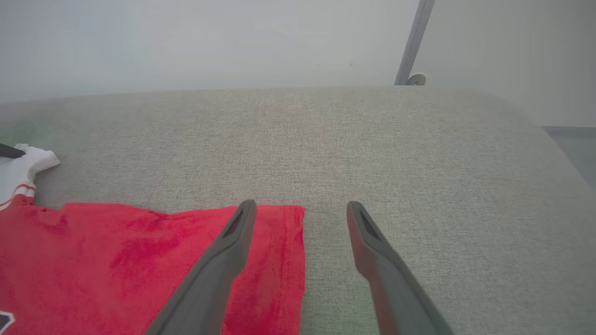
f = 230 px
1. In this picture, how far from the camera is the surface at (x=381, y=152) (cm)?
24.5 centimetres
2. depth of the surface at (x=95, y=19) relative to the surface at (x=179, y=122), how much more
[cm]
10.8 centimetres
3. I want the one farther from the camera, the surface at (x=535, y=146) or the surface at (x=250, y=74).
the surface at (x=250, y=74)
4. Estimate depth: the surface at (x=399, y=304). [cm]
6.1 centimetres
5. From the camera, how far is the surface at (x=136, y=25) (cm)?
40.3 centimetres
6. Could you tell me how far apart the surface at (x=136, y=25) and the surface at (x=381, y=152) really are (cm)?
47.7 centimetres
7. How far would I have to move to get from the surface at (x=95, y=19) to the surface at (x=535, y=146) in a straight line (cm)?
69.6 centimetres
